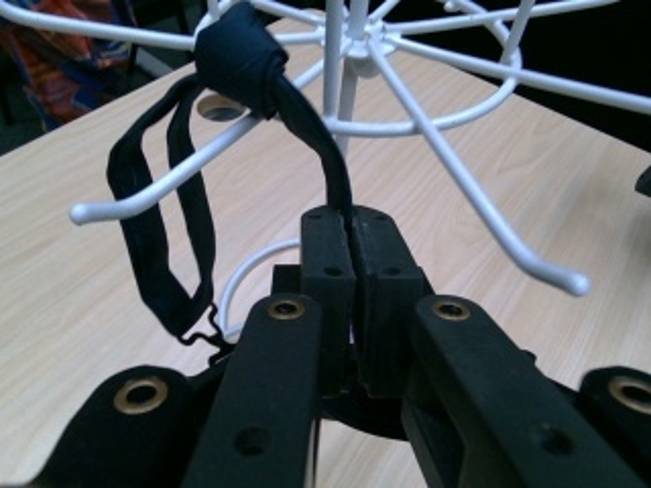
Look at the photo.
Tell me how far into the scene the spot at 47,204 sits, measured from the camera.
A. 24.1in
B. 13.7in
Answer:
B
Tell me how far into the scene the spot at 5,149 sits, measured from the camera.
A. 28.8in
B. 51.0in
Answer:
B
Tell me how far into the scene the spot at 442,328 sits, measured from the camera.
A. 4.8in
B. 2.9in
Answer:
B
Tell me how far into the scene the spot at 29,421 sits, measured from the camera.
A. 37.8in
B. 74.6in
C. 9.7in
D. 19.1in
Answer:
C
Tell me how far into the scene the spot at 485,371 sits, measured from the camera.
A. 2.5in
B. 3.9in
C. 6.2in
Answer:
A
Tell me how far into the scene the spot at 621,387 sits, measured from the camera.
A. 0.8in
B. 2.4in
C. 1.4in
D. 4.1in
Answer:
B
